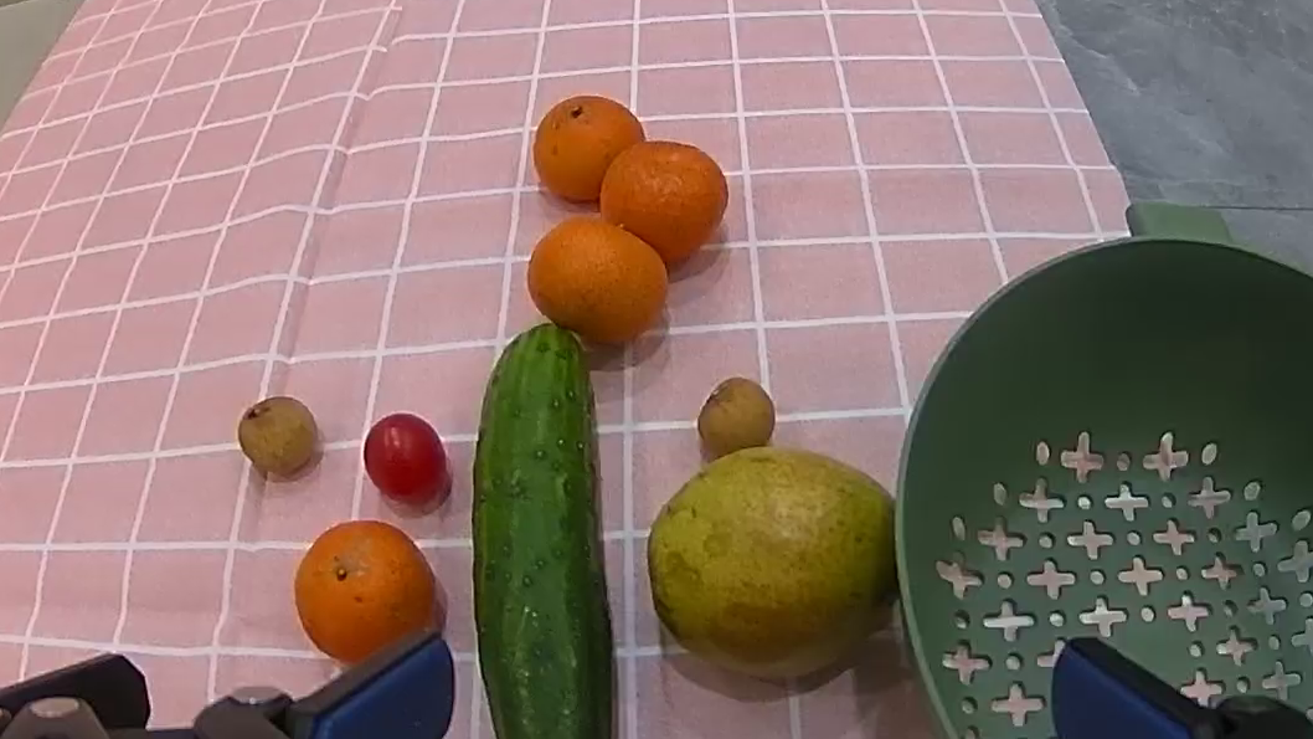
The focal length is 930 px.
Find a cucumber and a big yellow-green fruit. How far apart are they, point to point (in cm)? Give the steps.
Cucumber: at (540, 566), depth ≈ 24.3 cm
Big yellow-green fruit: at (770, 566), depth ≈ 22.0 cm
Gap across the image ≈ 6.1 cm
Depth gap = 24.3 − 22.0 = 2.3 cm
Straight-line distance = √(gap across the image² + depth gap²) = √(6.1² + 2.3²) = 6.5 cm
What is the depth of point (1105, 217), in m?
0.358
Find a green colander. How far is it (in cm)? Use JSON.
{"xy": [1216, 543], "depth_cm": 28.2}
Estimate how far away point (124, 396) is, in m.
0.312
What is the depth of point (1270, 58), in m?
1.077
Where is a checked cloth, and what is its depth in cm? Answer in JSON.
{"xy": [148, 281], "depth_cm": 34.3}
